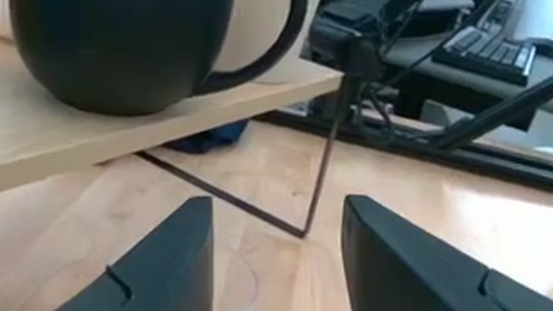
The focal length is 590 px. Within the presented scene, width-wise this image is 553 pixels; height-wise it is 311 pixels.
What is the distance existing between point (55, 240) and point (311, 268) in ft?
0.653

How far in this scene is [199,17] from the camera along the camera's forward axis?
0.251 m

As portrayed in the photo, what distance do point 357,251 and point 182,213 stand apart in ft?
0.095

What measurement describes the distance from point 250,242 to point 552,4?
4.560 meters

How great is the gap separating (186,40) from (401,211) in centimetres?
41.6

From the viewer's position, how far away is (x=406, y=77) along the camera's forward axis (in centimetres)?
107.4

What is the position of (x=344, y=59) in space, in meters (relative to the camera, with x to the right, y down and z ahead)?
(0.081, -0.117, 0.719)

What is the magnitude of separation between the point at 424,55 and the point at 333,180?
49.6 centimetres

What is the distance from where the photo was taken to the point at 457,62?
1.066 meters

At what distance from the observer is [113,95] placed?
25.6 centimetres

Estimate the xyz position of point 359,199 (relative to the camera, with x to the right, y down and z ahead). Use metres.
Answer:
(0.015, 0.008, 0.109)

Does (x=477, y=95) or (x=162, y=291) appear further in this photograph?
(x=477, y=95)

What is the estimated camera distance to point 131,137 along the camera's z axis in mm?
262

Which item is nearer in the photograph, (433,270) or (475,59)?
(433,270)

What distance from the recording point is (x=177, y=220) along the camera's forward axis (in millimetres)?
94

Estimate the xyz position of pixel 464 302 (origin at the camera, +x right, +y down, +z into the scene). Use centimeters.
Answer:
(2.1, 1.7, 7.0)

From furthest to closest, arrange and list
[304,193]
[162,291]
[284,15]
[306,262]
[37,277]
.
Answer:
1. [304,193]
2. [306,262]
3. [37,277]
4. [284,15]
5. [162,291]

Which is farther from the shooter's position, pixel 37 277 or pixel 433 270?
pixel 37 277

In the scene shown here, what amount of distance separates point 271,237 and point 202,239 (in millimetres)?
425

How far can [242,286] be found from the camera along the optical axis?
0.434 m

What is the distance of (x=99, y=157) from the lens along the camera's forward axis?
24.9 centimetres

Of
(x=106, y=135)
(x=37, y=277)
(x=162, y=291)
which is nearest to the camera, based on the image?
(x=162, y=291)

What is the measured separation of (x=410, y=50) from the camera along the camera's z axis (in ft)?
3.697
